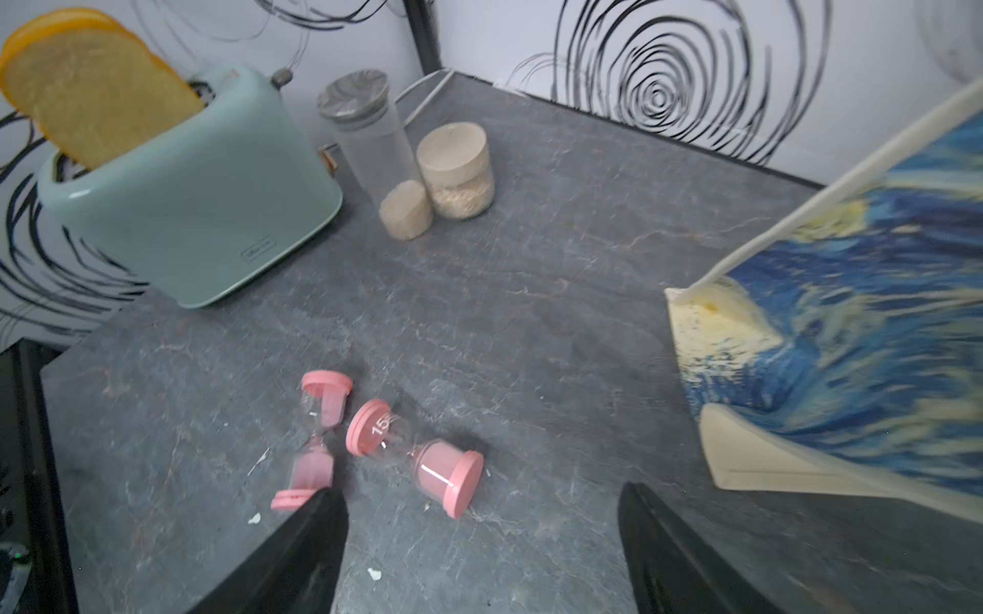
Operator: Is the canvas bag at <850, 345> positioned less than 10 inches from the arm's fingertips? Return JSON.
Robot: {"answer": true}
